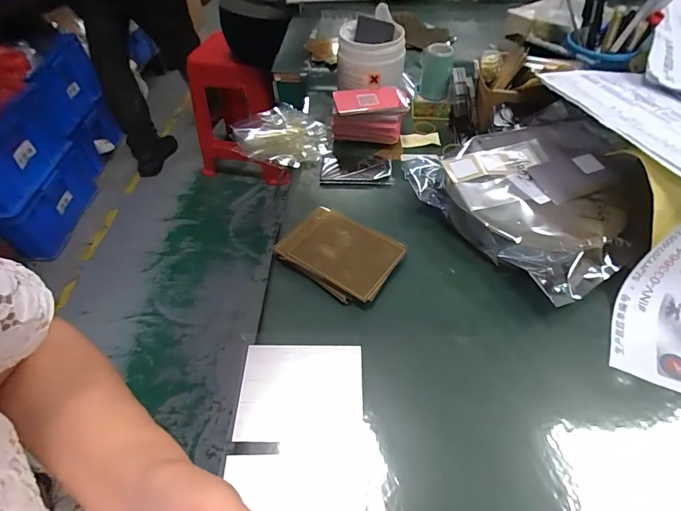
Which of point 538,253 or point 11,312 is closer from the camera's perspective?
point 11,312

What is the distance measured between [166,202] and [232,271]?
55.5 centimetres

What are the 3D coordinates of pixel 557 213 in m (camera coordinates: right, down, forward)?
(0.219, -0.043, 0.392)

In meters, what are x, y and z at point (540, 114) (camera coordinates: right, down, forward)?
(0.239, -0.168, 0.463)

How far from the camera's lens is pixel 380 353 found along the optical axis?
342 mm

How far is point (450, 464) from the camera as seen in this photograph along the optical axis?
1.011 feet

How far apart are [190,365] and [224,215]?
661mm

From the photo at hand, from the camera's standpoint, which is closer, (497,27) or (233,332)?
(497,27)

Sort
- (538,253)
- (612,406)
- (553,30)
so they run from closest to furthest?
(612,406)
(538,253)
(553,30)

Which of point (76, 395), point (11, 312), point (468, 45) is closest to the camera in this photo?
point (11, 312)

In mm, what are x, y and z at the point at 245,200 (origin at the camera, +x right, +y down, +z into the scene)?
(-392, -227, 1612)

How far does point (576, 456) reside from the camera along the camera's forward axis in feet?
0.978

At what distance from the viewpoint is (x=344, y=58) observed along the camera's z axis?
1.746 feet

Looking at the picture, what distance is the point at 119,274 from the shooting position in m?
1.330

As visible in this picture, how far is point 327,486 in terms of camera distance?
0.302m

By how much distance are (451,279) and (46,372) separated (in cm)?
35.0

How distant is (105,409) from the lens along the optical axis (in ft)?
0.902

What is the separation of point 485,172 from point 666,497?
1.014 ft

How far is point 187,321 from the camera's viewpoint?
1.237 meters

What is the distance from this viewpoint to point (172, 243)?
1.426 meters

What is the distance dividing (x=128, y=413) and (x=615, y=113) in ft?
1.658

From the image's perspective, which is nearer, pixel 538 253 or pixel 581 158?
pixel 538 253

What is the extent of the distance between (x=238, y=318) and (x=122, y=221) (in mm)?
667
